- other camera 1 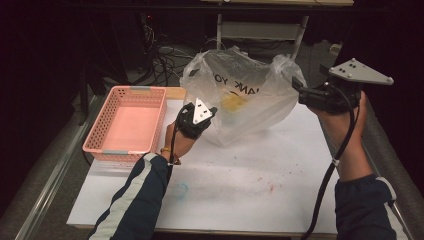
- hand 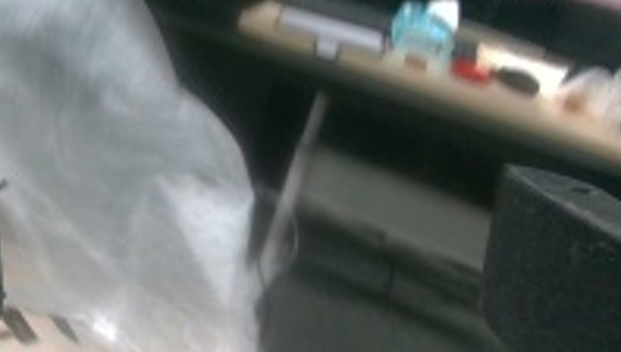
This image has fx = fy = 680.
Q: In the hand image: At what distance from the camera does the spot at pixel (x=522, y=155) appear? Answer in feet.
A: 3.7 feet
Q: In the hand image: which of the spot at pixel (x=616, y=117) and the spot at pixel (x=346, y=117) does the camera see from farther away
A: the spot at pixel (x=346, y=117)
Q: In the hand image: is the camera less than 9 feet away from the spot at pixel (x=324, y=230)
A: yes
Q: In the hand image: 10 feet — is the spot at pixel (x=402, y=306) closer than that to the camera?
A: yes
